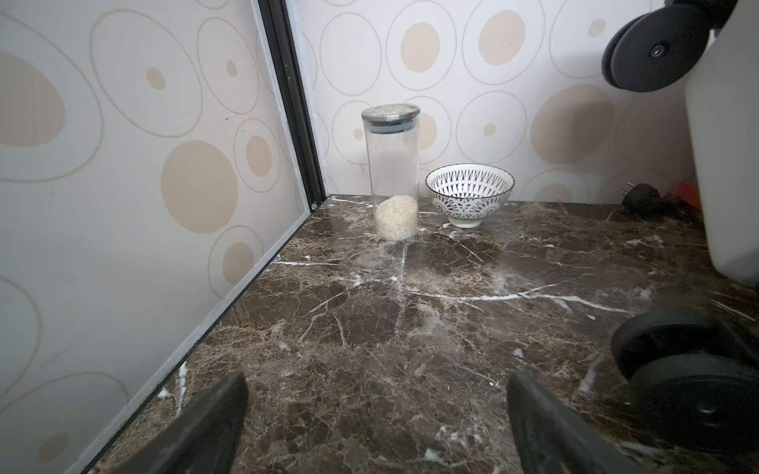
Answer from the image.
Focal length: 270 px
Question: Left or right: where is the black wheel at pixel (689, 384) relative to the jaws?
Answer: right

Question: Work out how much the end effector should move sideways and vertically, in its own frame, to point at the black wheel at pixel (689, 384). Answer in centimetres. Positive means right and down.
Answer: [15.7, 3.4]

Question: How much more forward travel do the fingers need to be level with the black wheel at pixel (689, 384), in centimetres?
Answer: 2.5

